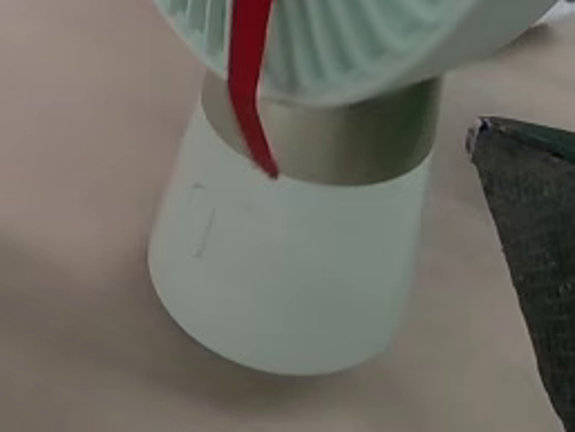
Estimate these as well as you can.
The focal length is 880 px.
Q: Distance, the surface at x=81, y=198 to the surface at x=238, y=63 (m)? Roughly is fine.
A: 0.14
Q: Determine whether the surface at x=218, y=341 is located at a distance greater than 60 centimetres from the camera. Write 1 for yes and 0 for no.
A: 0
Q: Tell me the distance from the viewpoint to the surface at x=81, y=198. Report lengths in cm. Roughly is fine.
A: 29
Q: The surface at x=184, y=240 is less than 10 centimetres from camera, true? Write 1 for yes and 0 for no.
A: 0
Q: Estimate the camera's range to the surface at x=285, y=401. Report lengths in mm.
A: 266
